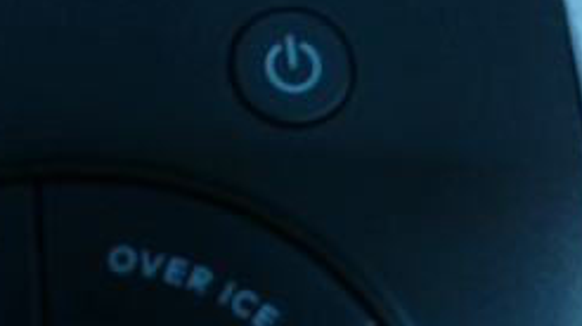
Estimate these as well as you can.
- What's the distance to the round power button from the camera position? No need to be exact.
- Around 0.07 m
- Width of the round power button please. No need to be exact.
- Around 0.01 m
